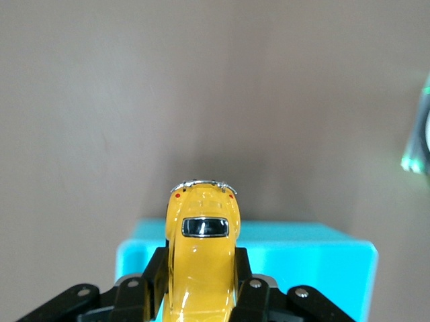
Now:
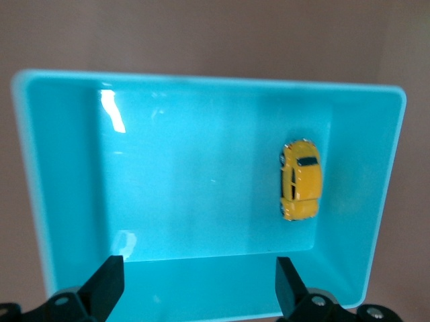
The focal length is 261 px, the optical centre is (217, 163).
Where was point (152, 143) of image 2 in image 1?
hidden
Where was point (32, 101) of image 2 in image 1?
[124, 259]
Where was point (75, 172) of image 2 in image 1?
hidden
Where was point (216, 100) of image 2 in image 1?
hidden
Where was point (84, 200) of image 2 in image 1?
hidden
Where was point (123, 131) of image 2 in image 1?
hidden
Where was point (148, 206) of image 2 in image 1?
hidden
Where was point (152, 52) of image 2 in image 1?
hidden
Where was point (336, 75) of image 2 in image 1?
[326, 210]
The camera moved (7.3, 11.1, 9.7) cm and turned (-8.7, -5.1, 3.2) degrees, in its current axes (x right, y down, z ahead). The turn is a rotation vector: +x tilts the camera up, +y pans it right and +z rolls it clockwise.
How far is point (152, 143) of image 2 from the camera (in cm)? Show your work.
In image 1: hidden, so can't triangulate
Depth: about 30.4 cm
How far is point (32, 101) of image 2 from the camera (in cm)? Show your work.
In image 1: (124, 259)
Lens distortion: small
Without the rotation = (124, 259) rotated by (8.7, 5.1, -3.2) degrees = (157, 218)
Parallax in x = 157 - 32 = 125 px
Pixels from centre = 157 - 217 = -60 px
Depth = (focal length * move right - pixels from centre * move ahead) / parallax = (261 * 7.3 - (-60) * 9.7) / 125 = (1905.3 - (-582)) / 125 = 2487.3 / 125 = 19.9 cm
